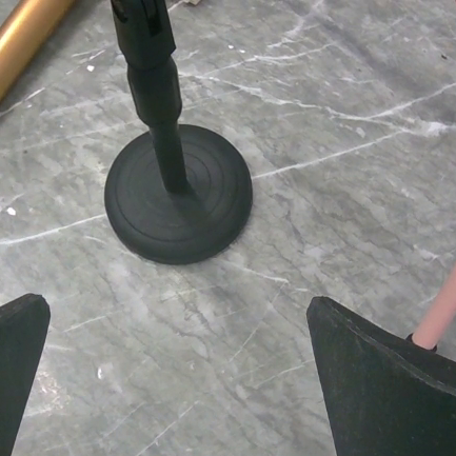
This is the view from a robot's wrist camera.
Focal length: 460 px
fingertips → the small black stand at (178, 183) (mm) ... 179
